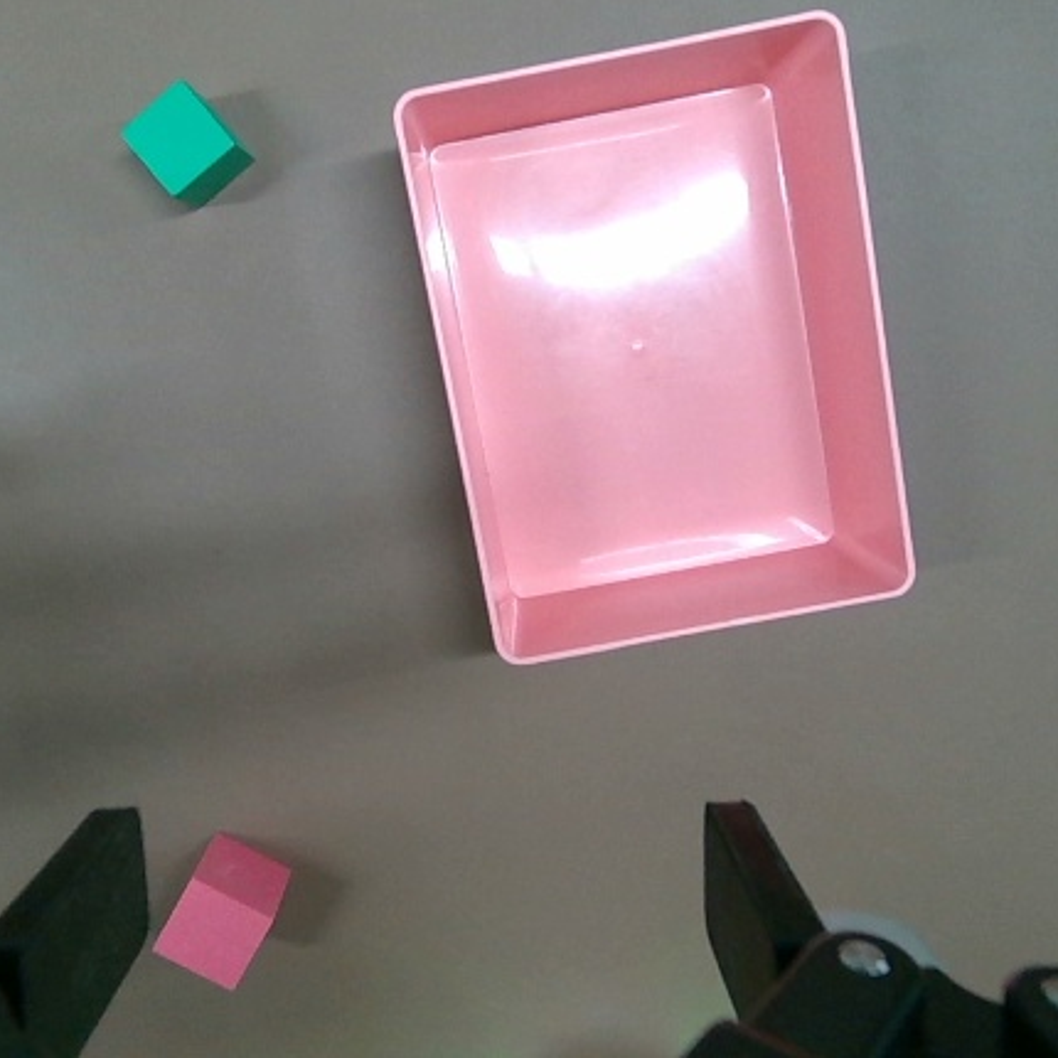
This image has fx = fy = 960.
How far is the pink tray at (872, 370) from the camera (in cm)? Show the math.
Real span ≈ 32.1 cm
Edges: (614, 53), (721, 626)
Span in pixels = √((721 - 614)² + (626 - 53)²) = 583 px
Depth = focal length · real span / span in pixels = 960 · 32.1 / 583 = 52.9 cm
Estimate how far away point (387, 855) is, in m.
0.669
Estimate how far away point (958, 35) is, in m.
0.583
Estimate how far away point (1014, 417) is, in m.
0.617
